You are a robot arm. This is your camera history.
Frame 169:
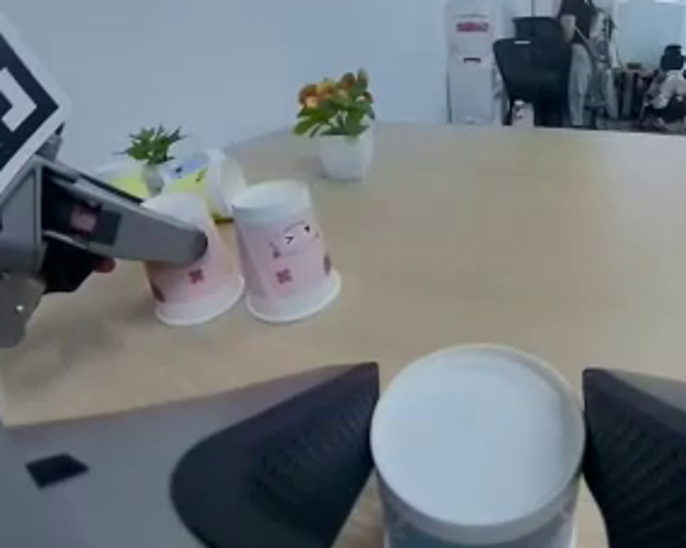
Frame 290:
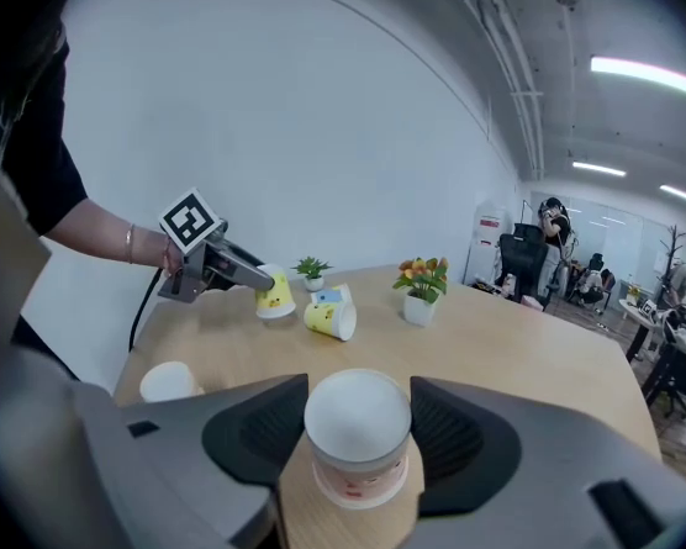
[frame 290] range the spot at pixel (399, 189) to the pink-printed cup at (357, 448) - 109.0 cm
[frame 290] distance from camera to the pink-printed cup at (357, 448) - 6.0 cm
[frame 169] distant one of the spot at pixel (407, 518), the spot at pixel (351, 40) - the spot at pixel (351, 40)
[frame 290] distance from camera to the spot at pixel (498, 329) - 35.7 cm
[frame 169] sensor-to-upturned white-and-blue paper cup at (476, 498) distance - 7.5 cm
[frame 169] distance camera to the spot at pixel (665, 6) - 261.3 cm
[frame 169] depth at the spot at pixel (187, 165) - 49.3 cm
